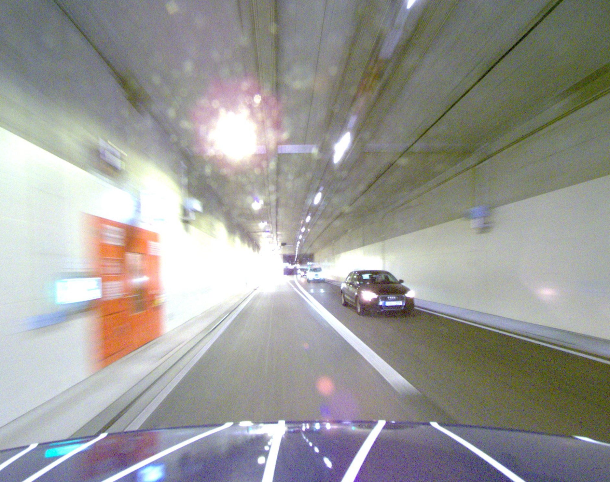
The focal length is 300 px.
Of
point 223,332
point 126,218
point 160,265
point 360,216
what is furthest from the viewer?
point 360,216

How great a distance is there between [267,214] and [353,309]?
1012 centimetres

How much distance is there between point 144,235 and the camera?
237 inches

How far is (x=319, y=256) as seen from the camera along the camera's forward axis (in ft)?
192

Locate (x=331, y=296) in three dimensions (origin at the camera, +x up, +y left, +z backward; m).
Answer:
(-3.06, -1.39, -16.09)

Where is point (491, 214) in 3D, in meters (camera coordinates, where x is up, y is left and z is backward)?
(0.70, -5.20, -8.93)

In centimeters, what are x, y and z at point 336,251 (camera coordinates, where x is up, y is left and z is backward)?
(-126, -351, -3540)

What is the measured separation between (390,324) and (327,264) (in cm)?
3550

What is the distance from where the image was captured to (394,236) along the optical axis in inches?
642

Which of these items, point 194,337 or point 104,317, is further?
point 194,337

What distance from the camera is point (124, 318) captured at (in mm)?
5030

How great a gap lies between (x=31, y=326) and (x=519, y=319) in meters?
9.82

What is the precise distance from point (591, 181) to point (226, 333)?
27.8 feet

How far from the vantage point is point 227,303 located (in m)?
14.4

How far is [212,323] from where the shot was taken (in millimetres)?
9095

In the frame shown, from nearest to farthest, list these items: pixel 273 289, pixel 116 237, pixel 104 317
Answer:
pixel 104 317, pixel 116 237, pixel 273 289

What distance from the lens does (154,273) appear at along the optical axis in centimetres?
639

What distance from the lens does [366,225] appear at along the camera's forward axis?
21.6m

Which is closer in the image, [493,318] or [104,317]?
[104,317]

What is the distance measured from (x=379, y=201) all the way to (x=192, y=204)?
9689mm

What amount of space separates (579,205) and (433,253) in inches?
233

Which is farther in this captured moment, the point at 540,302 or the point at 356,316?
the point at 356,316

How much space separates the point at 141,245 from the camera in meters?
5.89
